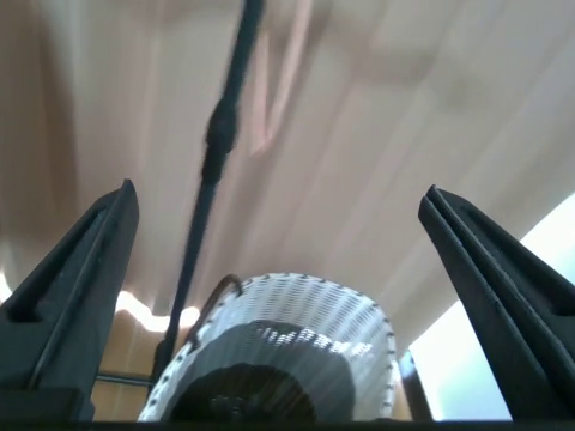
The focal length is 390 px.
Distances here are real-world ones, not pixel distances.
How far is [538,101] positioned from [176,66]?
61.3 cm

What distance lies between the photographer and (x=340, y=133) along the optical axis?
69.3 cm

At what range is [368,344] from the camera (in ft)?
2.47

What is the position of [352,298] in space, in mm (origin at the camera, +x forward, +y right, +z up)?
(758, 123, -160)

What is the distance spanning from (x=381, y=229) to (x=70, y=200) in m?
0.66

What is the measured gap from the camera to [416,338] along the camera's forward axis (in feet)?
3.55

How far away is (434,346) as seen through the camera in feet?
3.33

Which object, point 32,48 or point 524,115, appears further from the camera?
point 524,115

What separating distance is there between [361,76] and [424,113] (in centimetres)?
14.3

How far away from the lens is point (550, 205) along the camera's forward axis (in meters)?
0.86

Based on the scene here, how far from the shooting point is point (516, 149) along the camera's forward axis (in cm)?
76.4

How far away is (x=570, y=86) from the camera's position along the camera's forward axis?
69.7 centimetres

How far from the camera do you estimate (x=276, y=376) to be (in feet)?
2.87

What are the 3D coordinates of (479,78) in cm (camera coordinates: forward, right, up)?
(65.8, 31.0, 22.2)

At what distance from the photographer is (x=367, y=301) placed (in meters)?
0.75

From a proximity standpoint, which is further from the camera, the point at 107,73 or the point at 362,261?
the point at 362,261

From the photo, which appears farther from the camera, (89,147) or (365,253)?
(365,253)

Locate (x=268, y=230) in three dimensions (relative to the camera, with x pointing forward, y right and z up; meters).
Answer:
(0.840, -0.041, -0.033)

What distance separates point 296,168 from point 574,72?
0.48 m

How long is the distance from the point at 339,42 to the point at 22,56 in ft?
1.51

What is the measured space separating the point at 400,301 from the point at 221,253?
1.718 ft
